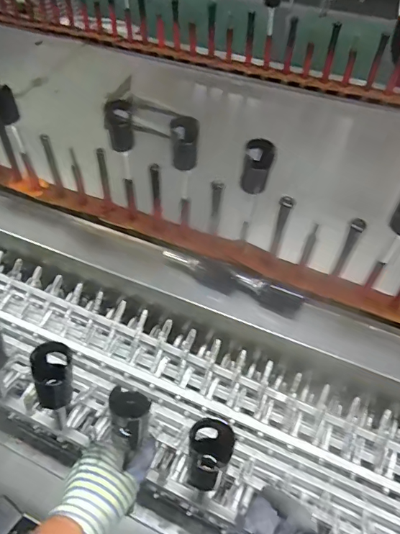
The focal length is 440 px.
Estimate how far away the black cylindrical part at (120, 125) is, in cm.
67.6
